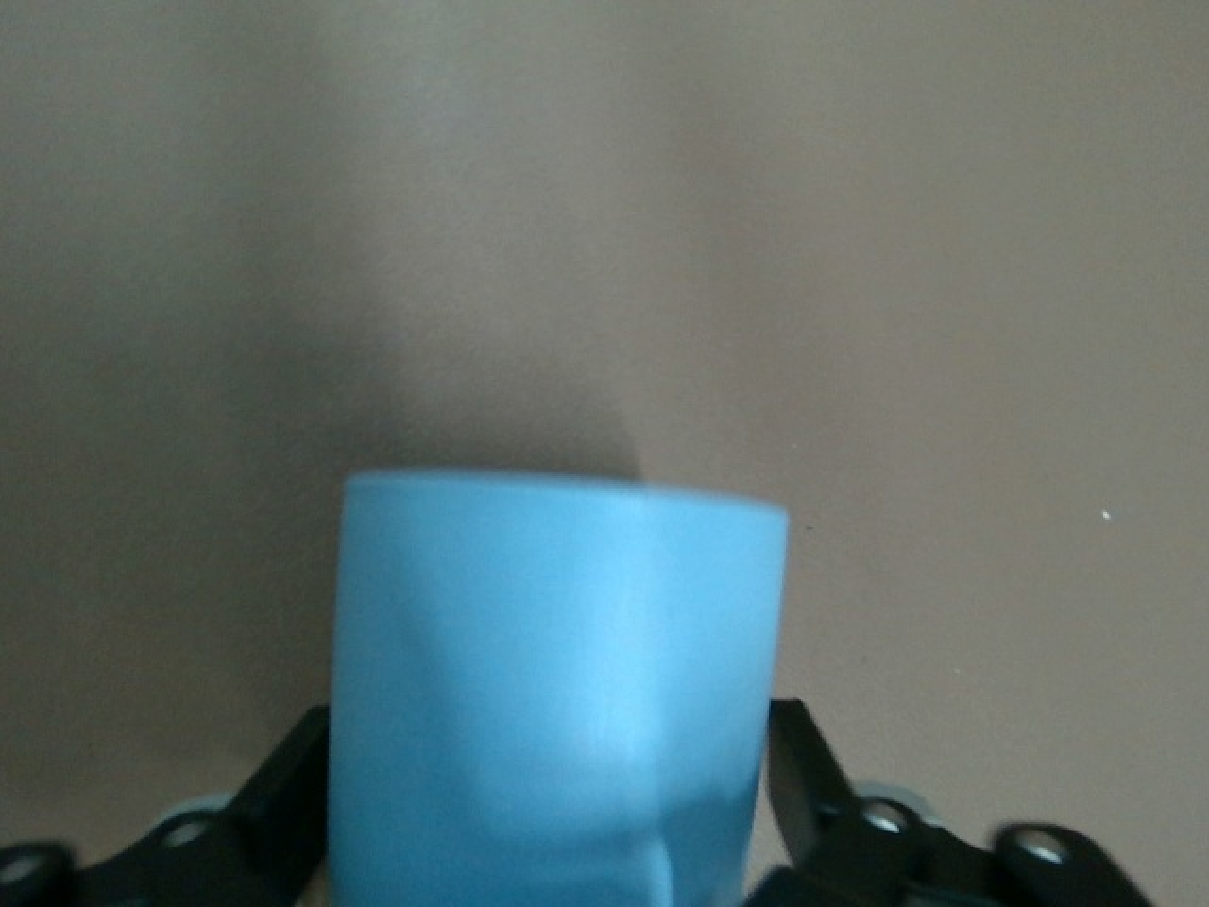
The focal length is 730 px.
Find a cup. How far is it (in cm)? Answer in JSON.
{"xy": [552, 669], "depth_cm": 10.4}
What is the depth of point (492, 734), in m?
0.104
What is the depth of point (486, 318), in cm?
18.8
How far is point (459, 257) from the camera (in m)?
0.189
